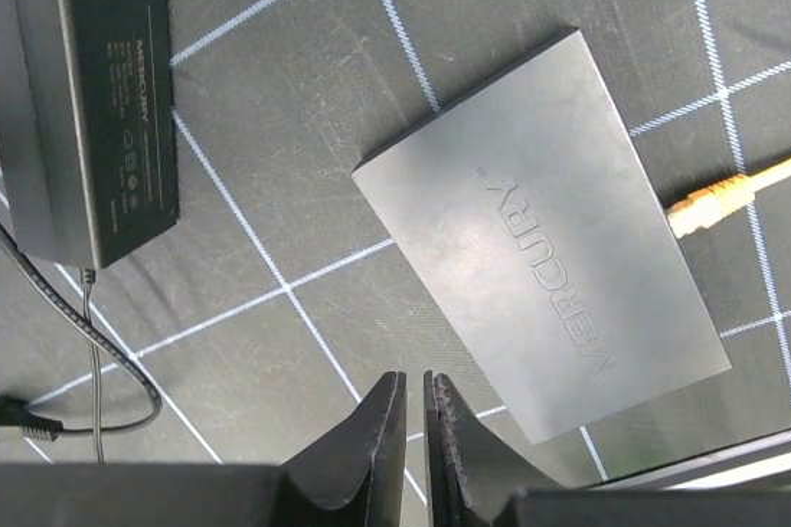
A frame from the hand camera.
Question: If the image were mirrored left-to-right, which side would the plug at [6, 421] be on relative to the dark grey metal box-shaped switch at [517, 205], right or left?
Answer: Right.

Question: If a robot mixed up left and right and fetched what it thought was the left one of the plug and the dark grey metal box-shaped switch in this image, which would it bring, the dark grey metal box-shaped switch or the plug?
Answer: The dark grey metal box-shaped switch.

